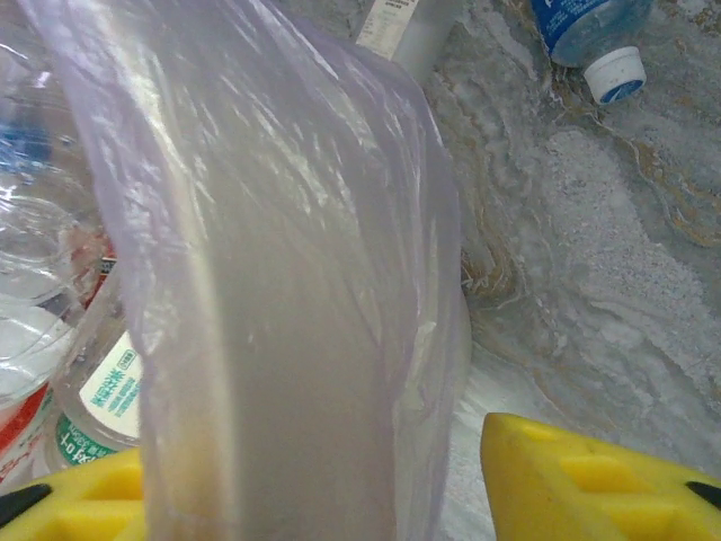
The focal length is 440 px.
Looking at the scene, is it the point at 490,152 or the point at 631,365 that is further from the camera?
the point at 490,152

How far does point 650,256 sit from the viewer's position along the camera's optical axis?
29.3 cm

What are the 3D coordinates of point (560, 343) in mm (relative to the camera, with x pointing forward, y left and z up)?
(312, -141, -51)

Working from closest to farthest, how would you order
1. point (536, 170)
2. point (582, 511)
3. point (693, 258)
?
point (582, 511) → point (693, 258) → point (536, 170)

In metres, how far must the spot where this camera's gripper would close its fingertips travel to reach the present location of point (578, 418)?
0.267

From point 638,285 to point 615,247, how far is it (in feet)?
0.097

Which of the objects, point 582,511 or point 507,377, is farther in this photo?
point 507,377

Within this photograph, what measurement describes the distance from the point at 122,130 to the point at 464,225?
11.98 inches

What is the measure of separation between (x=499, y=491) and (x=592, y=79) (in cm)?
28.3

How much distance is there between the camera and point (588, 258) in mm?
307

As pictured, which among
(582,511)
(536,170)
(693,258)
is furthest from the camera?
(536,170)

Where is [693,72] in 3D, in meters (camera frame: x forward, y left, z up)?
(0.289, -0.220, 0.131)

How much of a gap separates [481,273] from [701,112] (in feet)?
0.578

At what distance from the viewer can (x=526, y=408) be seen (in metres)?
0.318

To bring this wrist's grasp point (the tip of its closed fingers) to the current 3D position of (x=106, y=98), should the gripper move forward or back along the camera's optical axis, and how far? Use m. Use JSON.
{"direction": "back", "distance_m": 0.032}

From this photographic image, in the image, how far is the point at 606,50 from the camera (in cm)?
27.0

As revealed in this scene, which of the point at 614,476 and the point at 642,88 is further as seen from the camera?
the point at 642,88

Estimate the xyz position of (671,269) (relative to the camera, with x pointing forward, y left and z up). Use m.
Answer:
(0.288, -0.205, 0.001)

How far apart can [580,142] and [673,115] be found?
0.057m

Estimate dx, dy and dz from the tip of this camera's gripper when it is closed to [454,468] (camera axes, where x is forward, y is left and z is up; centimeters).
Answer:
(24.2, -7.0, -11.6)

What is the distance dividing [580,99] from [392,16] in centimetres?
14.8

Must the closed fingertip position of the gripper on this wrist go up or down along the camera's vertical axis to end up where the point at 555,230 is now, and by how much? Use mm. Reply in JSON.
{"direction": "up", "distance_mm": 65}

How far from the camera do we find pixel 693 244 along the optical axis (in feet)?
0.930

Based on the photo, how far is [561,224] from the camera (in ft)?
1.035

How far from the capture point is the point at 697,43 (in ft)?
0.947

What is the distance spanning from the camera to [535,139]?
12.82 inches

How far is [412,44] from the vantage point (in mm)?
320
